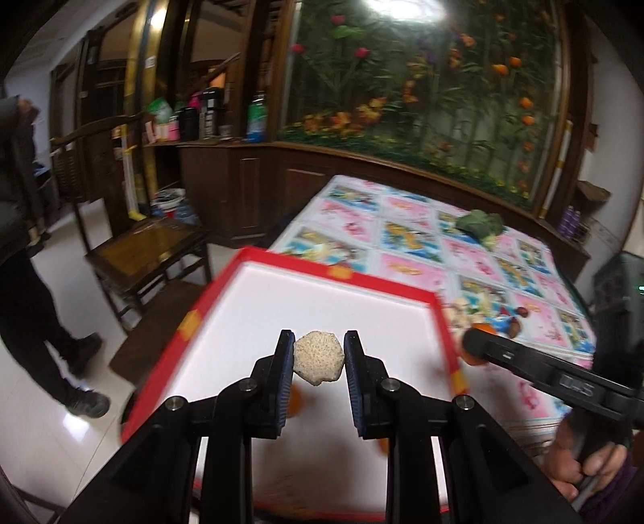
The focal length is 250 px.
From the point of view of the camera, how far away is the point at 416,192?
129.0cm

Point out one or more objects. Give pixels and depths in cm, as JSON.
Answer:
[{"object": "red-rimmed tray", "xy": [334, 271], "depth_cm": 30.9}]

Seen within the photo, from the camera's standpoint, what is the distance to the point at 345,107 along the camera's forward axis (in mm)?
1195

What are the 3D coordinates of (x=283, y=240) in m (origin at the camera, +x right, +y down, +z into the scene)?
(-0.056, -0.052, 0.387)

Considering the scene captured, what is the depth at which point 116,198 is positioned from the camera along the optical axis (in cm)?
72.6

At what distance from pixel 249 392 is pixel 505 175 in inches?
68.74

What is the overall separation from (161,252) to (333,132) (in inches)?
43.86

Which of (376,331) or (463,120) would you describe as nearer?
(376,331)

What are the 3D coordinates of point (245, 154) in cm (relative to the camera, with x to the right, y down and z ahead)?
(-44.5, -71.3, 133.4)

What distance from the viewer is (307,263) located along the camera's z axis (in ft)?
1.016

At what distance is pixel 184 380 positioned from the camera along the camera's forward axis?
0.179m

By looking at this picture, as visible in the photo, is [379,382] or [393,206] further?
[393,206]

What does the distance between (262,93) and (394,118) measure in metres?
0.810

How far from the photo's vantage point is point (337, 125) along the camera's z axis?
1.249 meters

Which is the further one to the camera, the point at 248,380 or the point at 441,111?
the point at 441,111

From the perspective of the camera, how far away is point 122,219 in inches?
30.89

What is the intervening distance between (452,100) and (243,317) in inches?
60.41

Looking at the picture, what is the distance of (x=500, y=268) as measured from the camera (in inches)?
17.82
